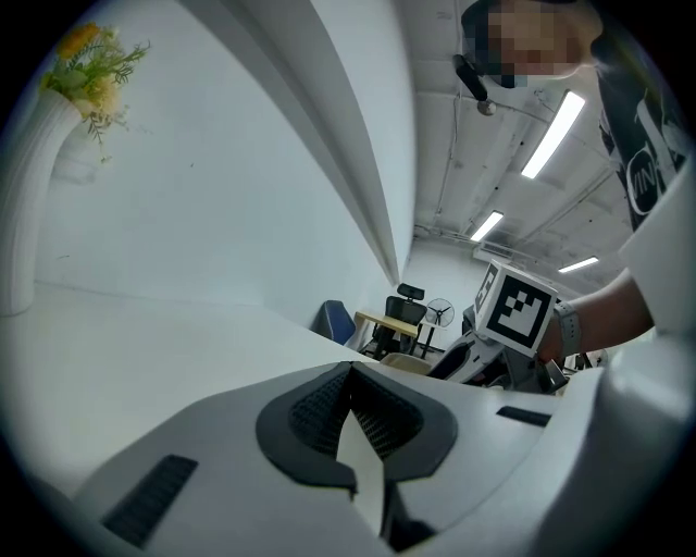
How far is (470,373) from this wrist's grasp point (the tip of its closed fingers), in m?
0.13

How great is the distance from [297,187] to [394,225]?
107.6 cm

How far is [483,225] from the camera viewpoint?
8.825ft

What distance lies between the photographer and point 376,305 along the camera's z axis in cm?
265.0

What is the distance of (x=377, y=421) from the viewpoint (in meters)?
0.07

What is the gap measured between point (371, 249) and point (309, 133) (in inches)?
46.65

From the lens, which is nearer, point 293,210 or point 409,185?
point 293,210

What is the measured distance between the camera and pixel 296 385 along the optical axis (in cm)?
7.4

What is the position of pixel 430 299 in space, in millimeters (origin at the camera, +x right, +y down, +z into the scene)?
(2279, 596, 4297)

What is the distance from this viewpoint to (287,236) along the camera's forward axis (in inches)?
21.74

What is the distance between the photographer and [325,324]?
833mm

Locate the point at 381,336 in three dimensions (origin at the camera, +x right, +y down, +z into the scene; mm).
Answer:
(377, 676, 1822)

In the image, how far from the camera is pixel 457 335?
12.889 feet

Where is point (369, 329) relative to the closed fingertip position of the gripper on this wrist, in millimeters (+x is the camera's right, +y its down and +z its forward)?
(320, 754, 2425)

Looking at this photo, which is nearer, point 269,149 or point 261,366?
point 261,366

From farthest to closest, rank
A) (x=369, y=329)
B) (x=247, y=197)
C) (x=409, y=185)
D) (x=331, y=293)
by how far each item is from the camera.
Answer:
(x=369, y=329) > (x=409, y=185) > (x=331, y=293) > (x=247, y=197)

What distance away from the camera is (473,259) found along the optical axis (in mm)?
4146

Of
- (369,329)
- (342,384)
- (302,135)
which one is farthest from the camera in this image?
(369,329)

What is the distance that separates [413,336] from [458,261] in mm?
4001

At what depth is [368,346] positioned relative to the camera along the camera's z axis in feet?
9.19

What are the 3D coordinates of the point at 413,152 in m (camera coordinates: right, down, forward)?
(0.750, -1.449, 1.547)

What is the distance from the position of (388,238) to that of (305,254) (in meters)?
1.09

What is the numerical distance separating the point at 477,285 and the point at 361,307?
4.21 metres

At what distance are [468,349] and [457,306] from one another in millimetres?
4894

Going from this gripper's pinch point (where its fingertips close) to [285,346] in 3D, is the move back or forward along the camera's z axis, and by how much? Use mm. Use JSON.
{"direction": "forward", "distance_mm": 202}

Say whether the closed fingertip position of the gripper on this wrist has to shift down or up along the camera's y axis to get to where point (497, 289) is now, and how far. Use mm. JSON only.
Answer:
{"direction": "up", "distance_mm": 43}

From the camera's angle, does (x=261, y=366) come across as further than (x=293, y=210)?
No
